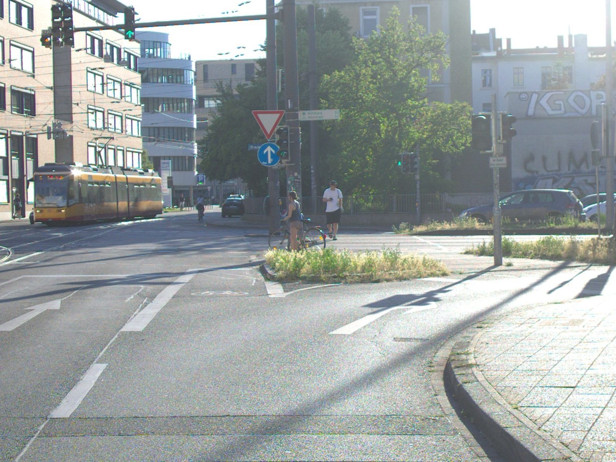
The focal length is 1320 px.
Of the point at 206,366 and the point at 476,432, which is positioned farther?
the point at 206,366

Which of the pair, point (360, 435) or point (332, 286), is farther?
point (332, 286)

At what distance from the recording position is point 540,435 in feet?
26.1

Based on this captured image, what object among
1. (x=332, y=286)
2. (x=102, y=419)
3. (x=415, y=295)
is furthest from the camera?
(x=332, y=286)

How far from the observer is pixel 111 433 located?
865 cm

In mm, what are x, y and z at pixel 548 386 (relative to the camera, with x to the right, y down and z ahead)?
(1801, 1156, 9890)

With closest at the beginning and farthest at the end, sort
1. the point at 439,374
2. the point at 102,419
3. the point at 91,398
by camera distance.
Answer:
1. the point at 102,419
2. the point at 91,398
3. the point at 439,374

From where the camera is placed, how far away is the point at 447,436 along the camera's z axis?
865 cm

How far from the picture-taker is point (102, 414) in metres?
9.39

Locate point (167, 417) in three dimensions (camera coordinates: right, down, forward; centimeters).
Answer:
(-99, 130, 928)

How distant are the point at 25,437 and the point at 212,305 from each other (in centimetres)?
977

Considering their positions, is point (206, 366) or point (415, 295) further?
point (415, 295)

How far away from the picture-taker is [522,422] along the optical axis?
8.44 m

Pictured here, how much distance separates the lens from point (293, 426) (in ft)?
29.3

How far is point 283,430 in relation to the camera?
8725 mm

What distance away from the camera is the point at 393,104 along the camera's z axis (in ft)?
192

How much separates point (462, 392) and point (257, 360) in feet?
8.34

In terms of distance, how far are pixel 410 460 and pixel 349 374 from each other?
3.74 metres

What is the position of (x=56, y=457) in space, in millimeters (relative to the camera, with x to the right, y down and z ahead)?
(-1517, 1355, 7965)

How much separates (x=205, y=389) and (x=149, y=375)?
93 cm

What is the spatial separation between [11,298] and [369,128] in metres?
41.7

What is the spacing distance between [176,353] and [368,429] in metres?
4.56

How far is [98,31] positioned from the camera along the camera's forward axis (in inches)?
1346
